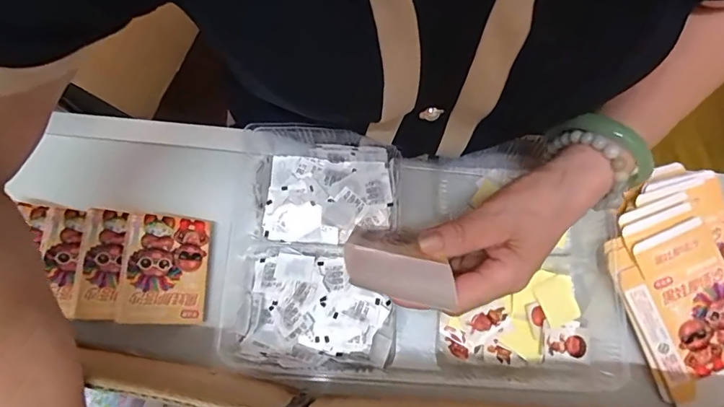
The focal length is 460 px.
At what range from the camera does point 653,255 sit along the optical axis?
0.373 metres

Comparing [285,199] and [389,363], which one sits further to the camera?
[285,199]

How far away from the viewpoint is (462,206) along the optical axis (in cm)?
42.7

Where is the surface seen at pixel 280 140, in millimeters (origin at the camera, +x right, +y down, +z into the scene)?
(-75, -58, 423)

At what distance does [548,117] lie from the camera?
32.2cm

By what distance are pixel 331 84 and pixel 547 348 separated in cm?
28.2

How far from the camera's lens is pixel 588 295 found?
1.294 feet

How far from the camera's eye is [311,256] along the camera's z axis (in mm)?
401

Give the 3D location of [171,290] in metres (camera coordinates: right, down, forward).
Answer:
(-0.159, 0.073, 0.384)

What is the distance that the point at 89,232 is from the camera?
375mm

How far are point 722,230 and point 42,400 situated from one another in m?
0.497

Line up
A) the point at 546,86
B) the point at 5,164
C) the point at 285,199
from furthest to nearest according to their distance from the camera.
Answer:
the point at 285,199
the point at 546,86
the point at 5,164

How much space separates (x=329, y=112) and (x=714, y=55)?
286 mm

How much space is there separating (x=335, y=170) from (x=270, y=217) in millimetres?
75

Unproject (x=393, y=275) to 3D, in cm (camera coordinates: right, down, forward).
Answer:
(1.9, 4.3, 27.6)

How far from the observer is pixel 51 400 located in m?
0.236

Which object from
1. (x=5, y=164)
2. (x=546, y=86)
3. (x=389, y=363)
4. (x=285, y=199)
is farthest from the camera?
(x=285, y=199)

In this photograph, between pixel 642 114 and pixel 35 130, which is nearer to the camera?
pixel 35 130

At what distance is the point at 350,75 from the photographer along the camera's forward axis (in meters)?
0.303

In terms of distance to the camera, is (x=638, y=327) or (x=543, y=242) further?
(x=638, y=327)

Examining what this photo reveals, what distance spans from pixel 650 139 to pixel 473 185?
0.147m

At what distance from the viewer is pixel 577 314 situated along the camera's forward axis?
39.4 centimetres

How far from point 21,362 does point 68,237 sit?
0.177 metres
